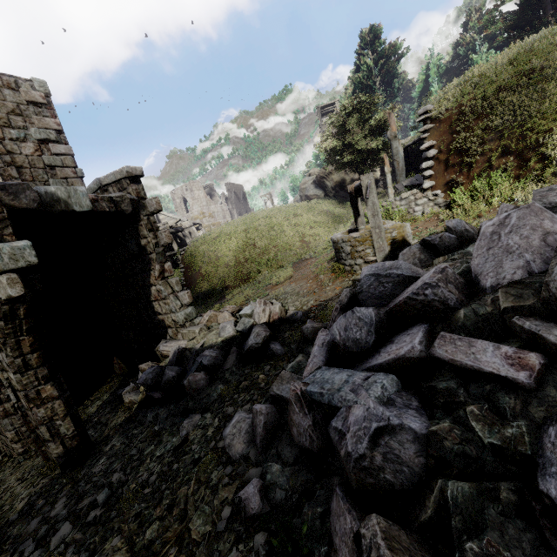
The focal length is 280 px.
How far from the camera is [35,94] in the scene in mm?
9406

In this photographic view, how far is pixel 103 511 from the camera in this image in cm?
357

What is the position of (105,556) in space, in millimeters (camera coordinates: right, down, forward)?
(-1832, 2949, 2953)

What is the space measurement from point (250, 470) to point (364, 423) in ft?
5.45

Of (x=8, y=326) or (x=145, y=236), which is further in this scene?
(x=145, y=236)

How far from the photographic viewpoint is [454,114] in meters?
7.78

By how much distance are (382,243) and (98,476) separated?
6.80 metres

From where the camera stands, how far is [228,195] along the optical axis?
168ft

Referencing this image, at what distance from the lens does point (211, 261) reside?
15.5 m

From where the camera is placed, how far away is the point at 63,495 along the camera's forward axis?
4.31m

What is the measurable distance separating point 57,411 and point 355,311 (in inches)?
213

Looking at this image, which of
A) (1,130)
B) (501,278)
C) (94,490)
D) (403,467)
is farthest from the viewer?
(1,130)

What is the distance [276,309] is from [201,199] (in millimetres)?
41233

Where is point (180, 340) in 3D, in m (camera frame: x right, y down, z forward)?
(-2.31, 1.47, 6.58)

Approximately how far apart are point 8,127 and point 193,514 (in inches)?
472

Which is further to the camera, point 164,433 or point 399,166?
point 399,166

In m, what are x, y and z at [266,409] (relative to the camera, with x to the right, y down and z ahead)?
(-0.14, 1.61, 3.43)

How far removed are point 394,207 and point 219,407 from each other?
8052 millimetres

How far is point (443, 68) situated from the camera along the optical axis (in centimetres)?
3725

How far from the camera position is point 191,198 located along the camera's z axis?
1703 inches

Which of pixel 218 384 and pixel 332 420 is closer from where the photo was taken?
pixel 332 420

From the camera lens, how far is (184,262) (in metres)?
17.7

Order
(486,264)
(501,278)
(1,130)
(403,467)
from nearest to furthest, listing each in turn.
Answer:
(403,467)
(501,278)
(486,264)
(1,130)
